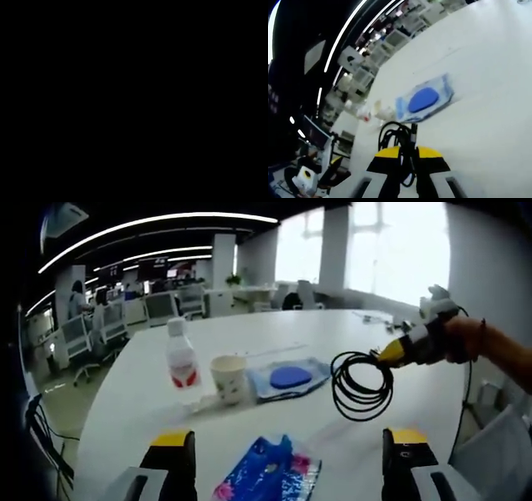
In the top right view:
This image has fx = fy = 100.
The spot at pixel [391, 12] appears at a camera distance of 398 cm.
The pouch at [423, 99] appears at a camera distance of 31 cm.
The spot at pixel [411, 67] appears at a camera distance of 53 cm.
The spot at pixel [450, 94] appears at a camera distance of 23 cm.
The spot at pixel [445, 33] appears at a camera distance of 46 cm.
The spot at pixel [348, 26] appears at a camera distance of 364 cm.
